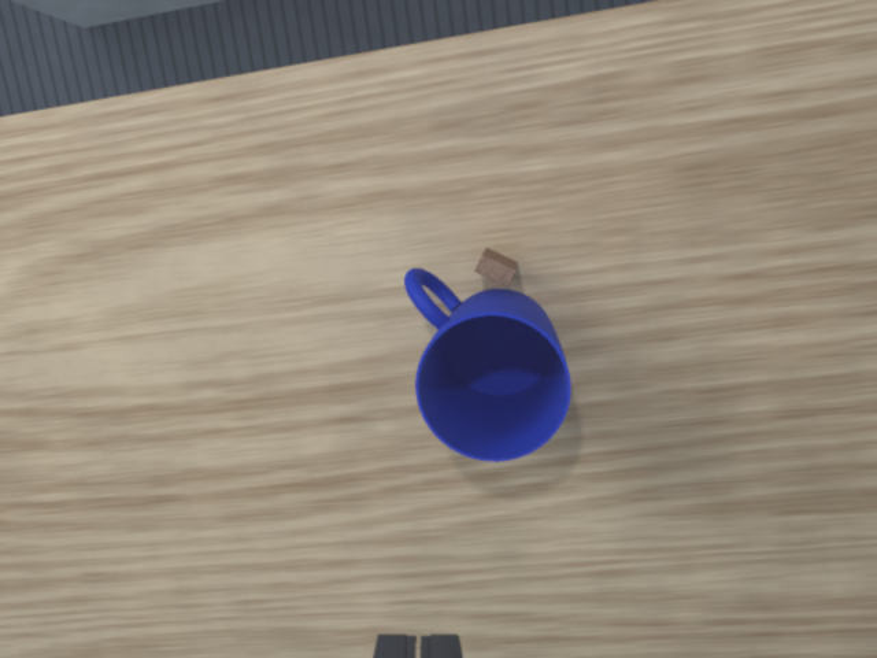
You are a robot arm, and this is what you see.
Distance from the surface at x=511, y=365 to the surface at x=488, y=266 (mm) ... 93 mm
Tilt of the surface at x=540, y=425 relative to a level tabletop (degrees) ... 89°
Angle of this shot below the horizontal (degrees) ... 76°
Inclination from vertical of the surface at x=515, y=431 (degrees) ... 1°
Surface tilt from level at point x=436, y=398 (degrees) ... 89°
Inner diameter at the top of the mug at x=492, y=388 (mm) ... 81 mm
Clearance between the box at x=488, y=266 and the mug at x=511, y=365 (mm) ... 6 mm
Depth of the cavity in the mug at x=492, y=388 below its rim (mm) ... 109 mm
